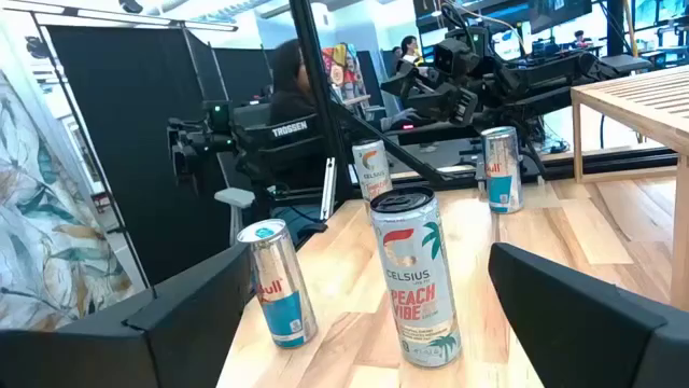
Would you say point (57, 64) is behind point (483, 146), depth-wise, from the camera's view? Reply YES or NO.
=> YES
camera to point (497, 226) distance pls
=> 53.8 cm
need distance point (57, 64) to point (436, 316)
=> 228.9 cm
